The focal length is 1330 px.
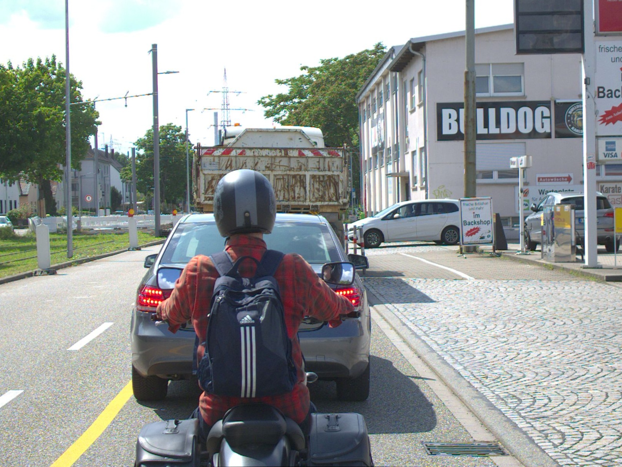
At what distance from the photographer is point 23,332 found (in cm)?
1622

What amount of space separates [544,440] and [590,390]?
83.4 inches

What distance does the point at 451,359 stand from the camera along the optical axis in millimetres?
13123

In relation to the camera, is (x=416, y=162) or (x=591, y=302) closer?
(x=591, y=302)

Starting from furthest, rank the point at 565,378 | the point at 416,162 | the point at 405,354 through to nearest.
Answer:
the point at 416,162 → the point at 405,354 → the point at 565,378

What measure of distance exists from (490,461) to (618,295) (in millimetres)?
12600

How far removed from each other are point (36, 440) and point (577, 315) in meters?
9.90

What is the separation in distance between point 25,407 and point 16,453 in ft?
6.02

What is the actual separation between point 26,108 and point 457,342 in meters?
61.9

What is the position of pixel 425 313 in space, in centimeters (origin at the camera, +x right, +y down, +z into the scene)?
(158, 110, 1843)

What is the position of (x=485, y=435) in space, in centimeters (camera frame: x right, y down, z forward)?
(118, 136, 906)

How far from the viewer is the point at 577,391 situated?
34.9 ft

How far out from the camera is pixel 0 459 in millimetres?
8228

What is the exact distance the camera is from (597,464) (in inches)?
307

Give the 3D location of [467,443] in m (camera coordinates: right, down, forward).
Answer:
(1.04, 1.38, 8.86)

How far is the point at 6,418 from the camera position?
9627 millimetres

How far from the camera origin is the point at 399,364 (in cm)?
1306

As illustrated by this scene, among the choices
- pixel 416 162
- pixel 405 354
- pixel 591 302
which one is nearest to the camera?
pixel 405 354

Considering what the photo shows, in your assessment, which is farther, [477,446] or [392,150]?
[392,150]

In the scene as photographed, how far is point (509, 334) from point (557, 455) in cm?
703

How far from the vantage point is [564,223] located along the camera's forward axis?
1351 inches

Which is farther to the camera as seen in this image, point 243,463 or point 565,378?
point 565,378

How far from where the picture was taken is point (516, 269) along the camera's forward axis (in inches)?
1083
